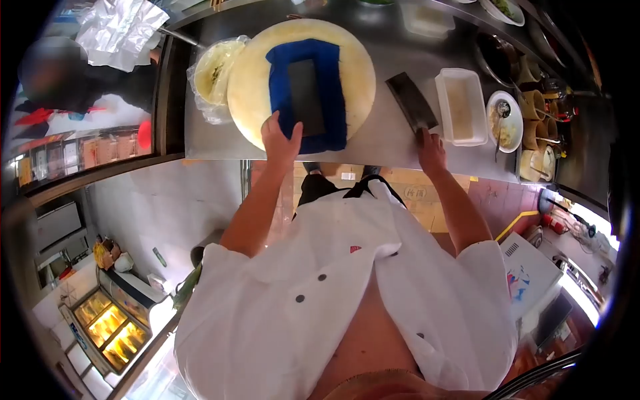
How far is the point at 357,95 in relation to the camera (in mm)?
536

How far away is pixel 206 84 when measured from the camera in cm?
59.7

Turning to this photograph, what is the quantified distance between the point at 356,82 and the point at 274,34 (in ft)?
1.050

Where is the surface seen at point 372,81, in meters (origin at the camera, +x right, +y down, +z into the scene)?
(0.172, -0.322, 0.521)

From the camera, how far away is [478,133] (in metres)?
0.566

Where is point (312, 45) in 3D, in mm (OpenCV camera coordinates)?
(-3, -432, 498)

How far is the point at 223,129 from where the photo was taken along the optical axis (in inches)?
27.78

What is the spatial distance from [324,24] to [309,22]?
5.1 cm

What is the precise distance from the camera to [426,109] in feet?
1.866

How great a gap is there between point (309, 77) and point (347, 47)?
16.1cm

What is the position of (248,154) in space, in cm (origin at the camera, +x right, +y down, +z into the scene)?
(-24.3, -13.4, 72.9)

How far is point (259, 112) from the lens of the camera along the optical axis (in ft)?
1.920

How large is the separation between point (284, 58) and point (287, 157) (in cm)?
32.0

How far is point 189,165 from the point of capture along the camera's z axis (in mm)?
1538

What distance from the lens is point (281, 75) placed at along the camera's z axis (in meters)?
0.531

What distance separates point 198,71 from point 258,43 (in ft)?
0.770

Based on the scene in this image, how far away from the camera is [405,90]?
22.49 inches
